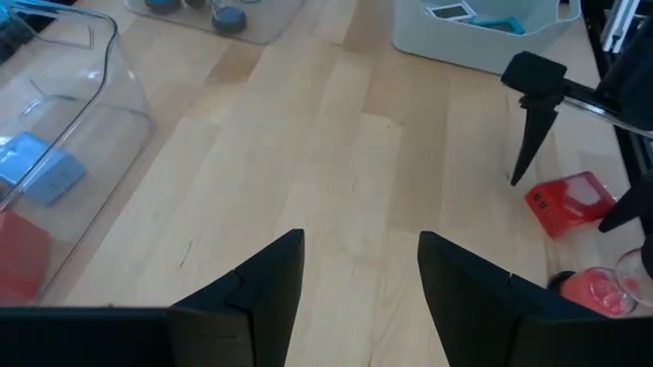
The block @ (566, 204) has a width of 0.061 meters.
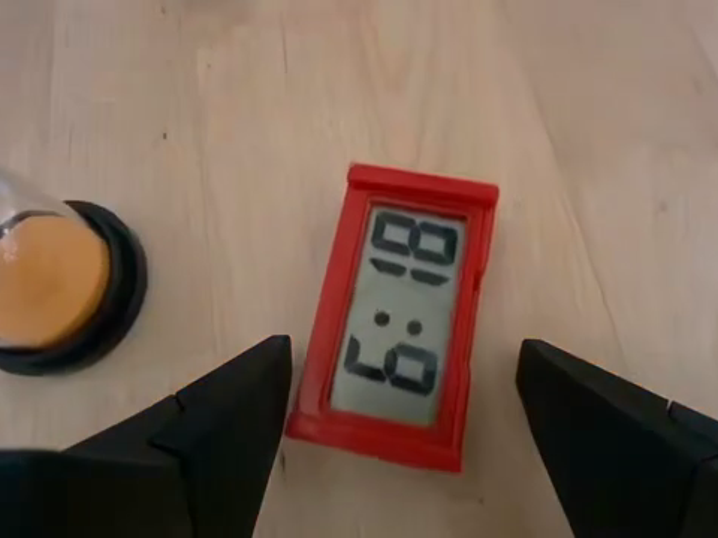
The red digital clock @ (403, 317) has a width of 0.033 meters.
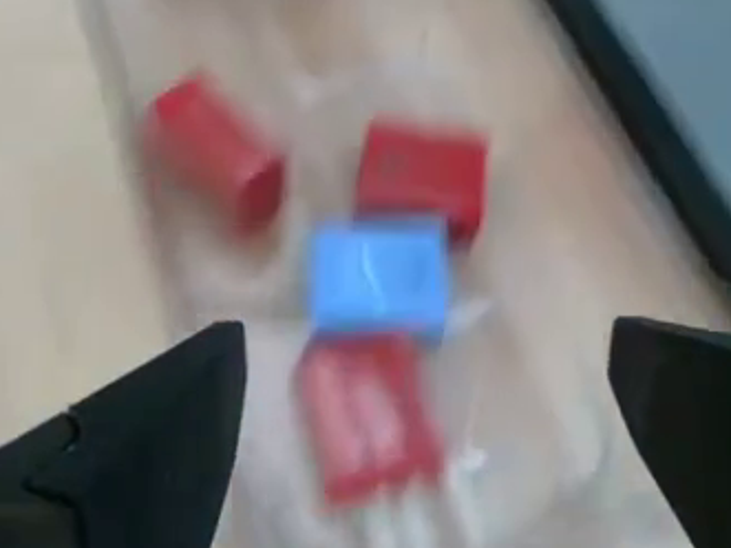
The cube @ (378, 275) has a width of 0.057 meters.
